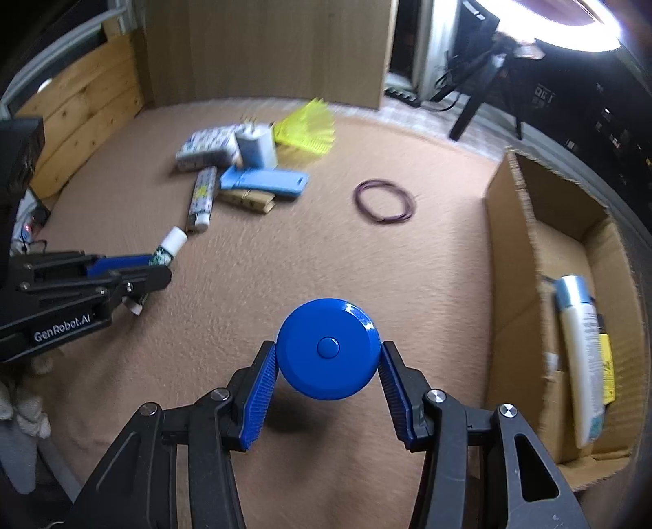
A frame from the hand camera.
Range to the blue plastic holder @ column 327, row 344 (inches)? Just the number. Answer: 4.4
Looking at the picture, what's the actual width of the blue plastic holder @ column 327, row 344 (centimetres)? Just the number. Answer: 4.8
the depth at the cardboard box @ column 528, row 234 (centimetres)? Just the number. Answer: 12.2
